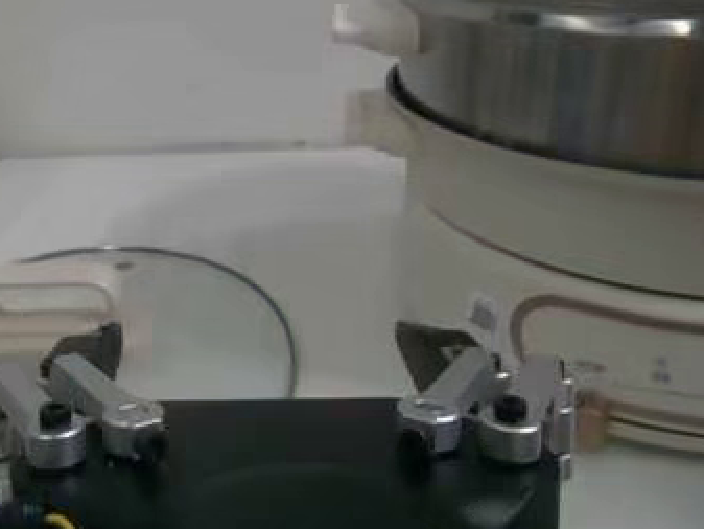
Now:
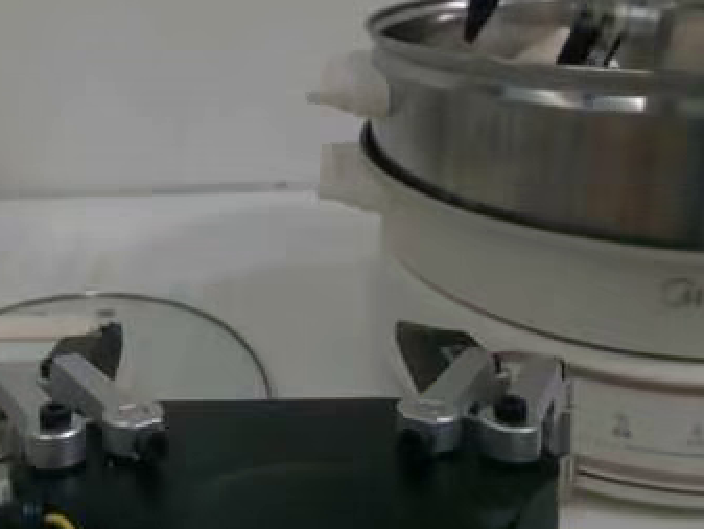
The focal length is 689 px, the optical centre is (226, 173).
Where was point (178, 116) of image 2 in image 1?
[194, 71]
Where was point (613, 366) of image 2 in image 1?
[652, 308]
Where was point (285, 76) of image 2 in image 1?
[303, 30]
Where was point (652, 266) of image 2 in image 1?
[699, 201]
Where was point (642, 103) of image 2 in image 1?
[689, 26]
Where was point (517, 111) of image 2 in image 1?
[554, 40]
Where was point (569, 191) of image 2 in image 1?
[611, 123]
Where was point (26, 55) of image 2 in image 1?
[39, 9]
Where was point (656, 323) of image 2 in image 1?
[700, 261]
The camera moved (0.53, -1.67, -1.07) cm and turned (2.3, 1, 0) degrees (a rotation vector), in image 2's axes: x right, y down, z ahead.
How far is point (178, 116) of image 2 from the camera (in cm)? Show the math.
In image 1: (194, 71)
Lens distortion: small
With the camera's turn undone = (194, 71) rotated by (-2.3, -1, 0) degrees = (182, 99)
Shift in y = 99 − 116 = -17 px
Pixels from centre = 99 − 173 = -74 px
Depth = (focal length × move down − pixels from centre × move ahead) / shift = (689 × (-1.67) − (-74) × (-1.07)) / (-17) = (-1150.63 − 79.18) / (-17) = -1229.81 / (-17) = 72.3 cm
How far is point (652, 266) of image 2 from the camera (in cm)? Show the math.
In image 1: (699, 201)
Lens distortion: small
With the camera's turn undone = (699, 201) rotated by (-2.3, -1, 0) degrees = (683, 228)
Shift in y = 228 − 266 = -38 px
Pixels from centre = 228 − 173 = 55 px
Depth = (focal length × move down − pixels from centre × move ahead) / shift = (689 × (-1.67) − 55 × (-1.07)) / (-38) = (-1150.63 − (-58.85)) / (-38) = -1091.78 / (-38) = 28.7 cm
